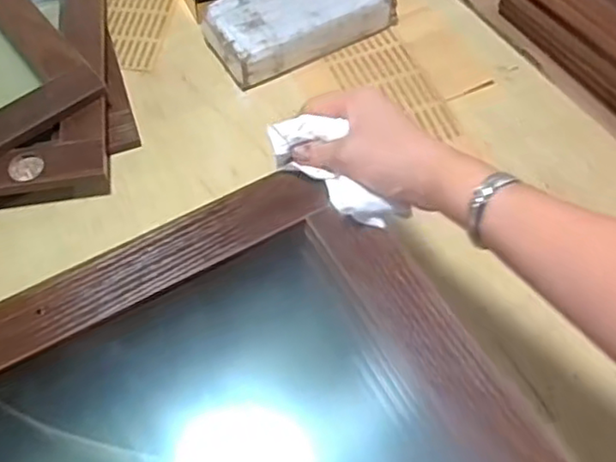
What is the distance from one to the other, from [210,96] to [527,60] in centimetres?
38.0

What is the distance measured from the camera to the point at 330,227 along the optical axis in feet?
1.536

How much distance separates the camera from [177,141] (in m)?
0.705

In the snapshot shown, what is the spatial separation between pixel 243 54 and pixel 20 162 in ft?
0.869

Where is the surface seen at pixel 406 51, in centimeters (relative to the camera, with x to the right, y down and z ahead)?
(11.9, -22.6, 79.9)

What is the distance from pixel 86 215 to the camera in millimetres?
659

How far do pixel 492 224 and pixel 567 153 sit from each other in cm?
37.5

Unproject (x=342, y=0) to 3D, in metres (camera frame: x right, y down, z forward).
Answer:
(0.039, -0.271, 0.736)

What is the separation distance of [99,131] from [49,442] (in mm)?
409

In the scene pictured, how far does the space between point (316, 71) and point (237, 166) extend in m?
0.168

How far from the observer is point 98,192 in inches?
26.41

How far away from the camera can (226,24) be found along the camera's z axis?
2.359 feet

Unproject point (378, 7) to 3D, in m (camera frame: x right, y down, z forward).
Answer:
(0.081, -0.265, 0.746)

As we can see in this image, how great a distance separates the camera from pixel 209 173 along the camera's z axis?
685 mm

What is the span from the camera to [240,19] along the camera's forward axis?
0.722 m

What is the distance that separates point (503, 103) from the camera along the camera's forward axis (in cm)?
75.7

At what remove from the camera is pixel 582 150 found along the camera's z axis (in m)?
0.725
